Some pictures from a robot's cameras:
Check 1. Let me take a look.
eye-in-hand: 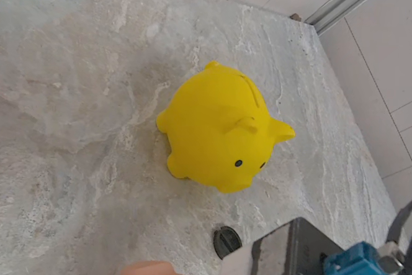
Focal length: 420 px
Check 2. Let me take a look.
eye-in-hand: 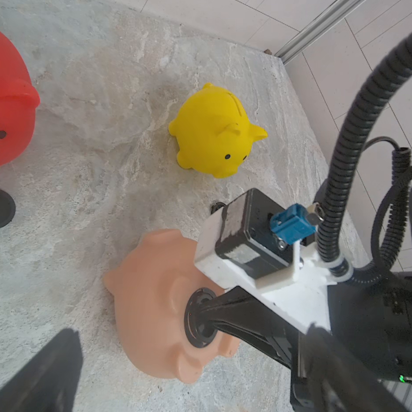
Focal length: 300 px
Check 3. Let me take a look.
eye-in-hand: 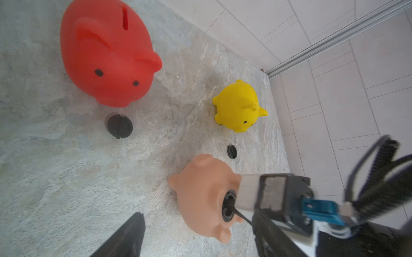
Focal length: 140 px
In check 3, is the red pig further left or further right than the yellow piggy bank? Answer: Left
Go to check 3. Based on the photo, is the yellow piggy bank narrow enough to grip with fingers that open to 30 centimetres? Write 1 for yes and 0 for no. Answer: 1
